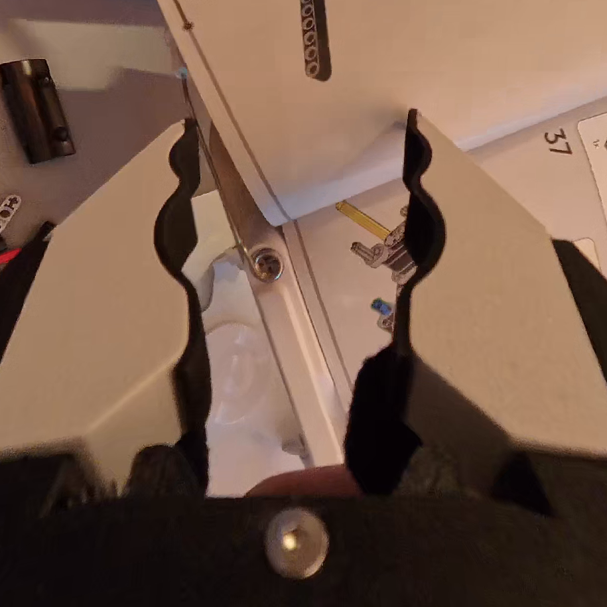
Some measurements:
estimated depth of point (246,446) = 383 millimeters
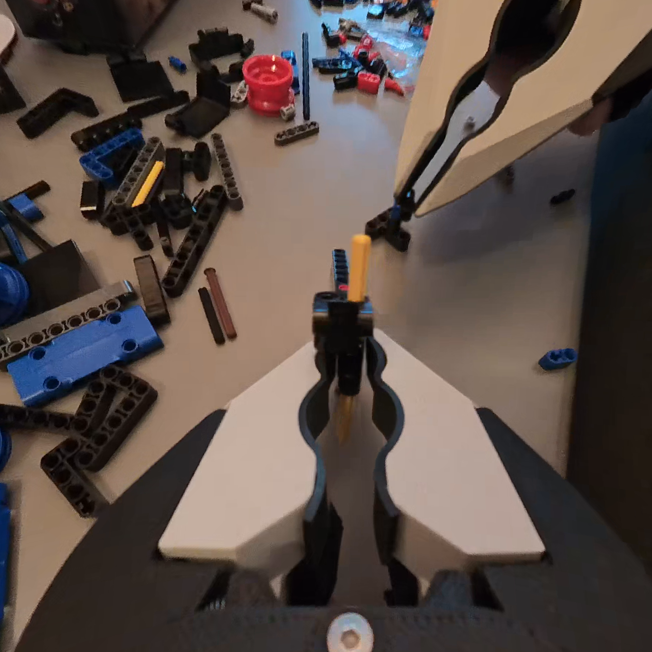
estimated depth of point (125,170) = 234 millimeters
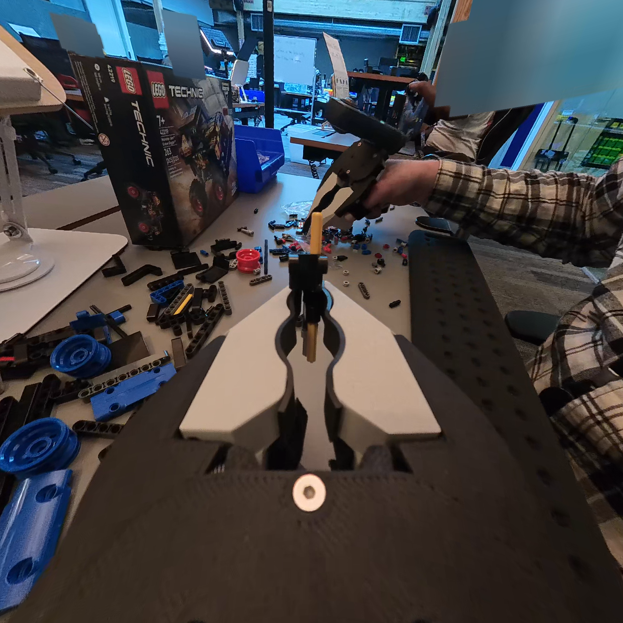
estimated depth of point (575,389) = 208 millimeters
